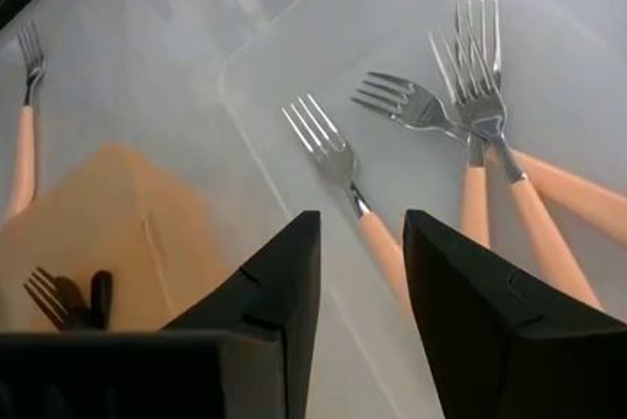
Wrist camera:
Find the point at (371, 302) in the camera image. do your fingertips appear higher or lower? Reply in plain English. The fingertips are higher in the camera image.
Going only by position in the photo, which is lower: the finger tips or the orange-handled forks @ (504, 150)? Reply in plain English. In the photo, the finger tips appear lower than the orange-handled forks @ (504, 150).
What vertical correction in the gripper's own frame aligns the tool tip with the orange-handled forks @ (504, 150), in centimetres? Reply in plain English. In the gripper frame, the vertical correction needed to align with the orange-handled forks @ (504, 150) is 2.6 cm down.
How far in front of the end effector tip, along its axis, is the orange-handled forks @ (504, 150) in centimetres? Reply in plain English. The axial distance from the jaws to the orange-handled forks @ (504, 150) is 13.0 cm.
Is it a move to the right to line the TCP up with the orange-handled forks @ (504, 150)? yep
